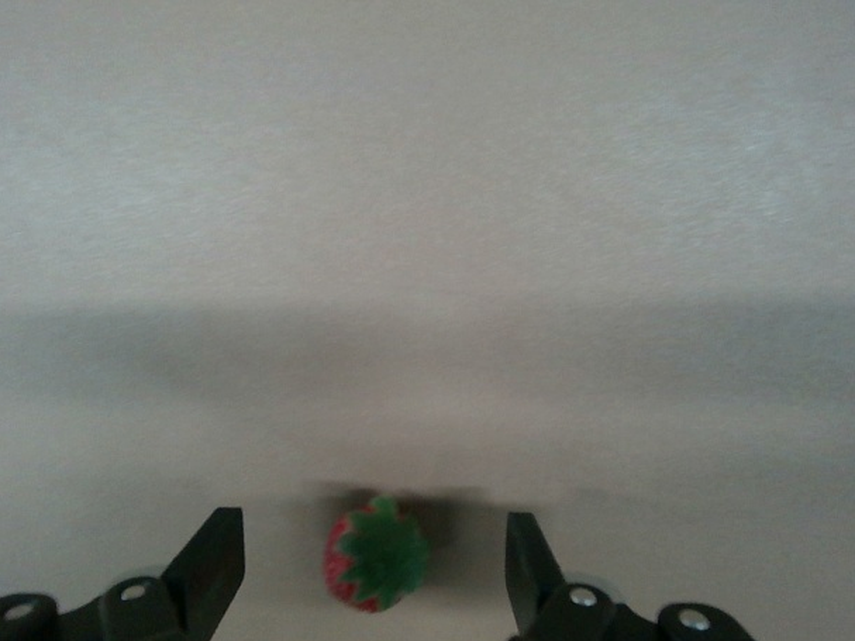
gripper tip distance to the small strawberry at x=375, y=555	0.008m
